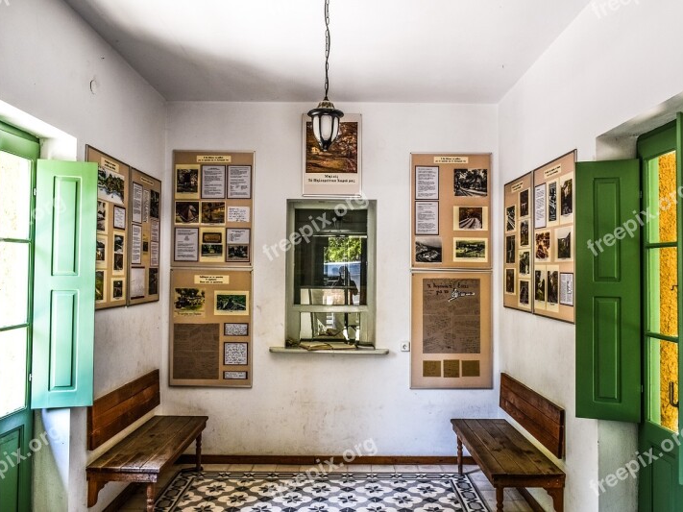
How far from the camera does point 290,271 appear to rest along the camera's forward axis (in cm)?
475

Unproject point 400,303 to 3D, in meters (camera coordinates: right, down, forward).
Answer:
(0.57, 0.46, 4.65)

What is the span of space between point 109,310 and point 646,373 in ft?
11.7

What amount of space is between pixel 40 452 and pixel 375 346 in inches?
109

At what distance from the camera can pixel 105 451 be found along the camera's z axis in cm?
347

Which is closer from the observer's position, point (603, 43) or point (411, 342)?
point (603, 43)

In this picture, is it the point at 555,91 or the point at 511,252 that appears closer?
the point at 555,91

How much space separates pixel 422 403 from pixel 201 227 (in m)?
2.73

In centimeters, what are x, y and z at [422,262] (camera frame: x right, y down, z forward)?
(79, 7, 464)

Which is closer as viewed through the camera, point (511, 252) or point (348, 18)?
point (348, 18)

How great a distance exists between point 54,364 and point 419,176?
3.38m

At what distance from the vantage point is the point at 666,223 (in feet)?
8.52

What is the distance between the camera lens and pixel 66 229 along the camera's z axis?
9.62ft

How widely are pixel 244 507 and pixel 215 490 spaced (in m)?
0.42

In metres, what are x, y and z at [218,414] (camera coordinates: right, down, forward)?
(-1.18, 1.52, 4.59)

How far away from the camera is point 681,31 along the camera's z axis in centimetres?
216

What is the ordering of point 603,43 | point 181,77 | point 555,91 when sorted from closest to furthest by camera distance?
point 603,43 < point 555,91 < point 181,77

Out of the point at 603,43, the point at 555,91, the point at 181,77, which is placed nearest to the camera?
the point at 603,43

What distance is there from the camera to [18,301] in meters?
2.84

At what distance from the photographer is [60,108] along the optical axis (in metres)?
2.93

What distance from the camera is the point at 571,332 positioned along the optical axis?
312cm

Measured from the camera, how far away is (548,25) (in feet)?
10.5

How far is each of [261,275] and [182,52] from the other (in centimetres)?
206
